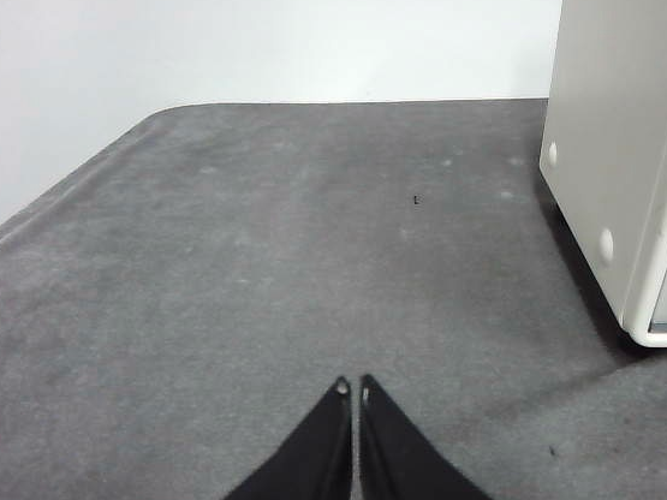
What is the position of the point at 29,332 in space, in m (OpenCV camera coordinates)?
(-0.186, 0.051, 0.344)

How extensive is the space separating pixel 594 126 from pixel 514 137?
277 millimetres

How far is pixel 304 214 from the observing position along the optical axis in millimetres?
454

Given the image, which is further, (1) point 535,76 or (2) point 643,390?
(1) point 535,76

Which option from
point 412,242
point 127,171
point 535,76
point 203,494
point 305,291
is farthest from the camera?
point 535,76

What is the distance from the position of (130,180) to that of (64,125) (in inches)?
11.66

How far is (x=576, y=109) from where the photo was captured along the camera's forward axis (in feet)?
1.090

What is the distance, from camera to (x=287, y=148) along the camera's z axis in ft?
1.918

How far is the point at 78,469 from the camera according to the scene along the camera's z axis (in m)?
0.254

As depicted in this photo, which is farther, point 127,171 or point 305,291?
point 127,171

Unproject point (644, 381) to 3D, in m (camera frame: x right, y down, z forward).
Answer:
(0.158, 0.067, 0.270)

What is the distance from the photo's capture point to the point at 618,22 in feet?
0.868

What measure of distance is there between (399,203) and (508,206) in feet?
0.293

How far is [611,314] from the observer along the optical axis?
1.038 ft

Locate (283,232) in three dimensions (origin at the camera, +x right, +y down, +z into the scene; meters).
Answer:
(-0.040, -0.014, 0.430)

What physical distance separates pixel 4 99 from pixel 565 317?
756 millimetres

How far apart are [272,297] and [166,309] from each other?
0.220 feet

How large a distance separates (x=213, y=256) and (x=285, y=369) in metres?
0.139

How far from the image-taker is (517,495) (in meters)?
0.224

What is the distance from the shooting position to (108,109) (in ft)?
2.436

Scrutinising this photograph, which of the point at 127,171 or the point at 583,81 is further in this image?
the point at 127,171

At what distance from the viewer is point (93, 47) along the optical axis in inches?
27.63

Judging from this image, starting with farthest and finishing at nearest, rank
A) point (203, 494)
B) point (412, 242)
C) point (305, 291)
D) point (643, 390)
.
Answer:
point (412, 242), point (305, 291), point (643, 390), point (203, 494)
